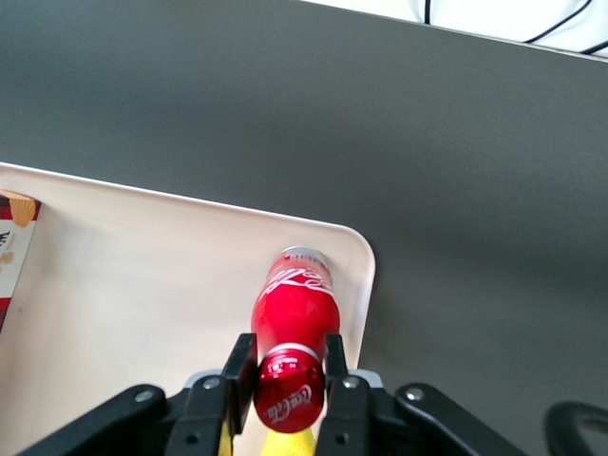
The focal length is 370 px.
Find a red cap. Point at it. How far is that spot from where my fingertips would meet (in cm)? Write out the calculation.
Where the fingertips would meet: pixel (285, 354), depth ≈ 15.5 cm
Red cap: pixel (290, 391), depth ≈ 13.3 cm
Ahead = object depth - fingertip depth = 13.3 - 15.5 = -2.2 cm
Right of the fingertips ≈ 0.3 cm
Down from the fingertips ≈ 0.6 cm
Total distance = √(ahead² + right² + down²) = √((-2.2)² + 0.3² + 0.6²) = 2.3 cm
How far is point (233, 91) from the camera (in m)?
0.333
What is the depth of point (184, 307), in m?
0.328
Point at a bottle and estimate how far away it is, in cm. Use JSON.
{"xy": [296, 311], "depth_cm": 17.4}
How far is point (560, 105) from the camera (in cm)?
32.2
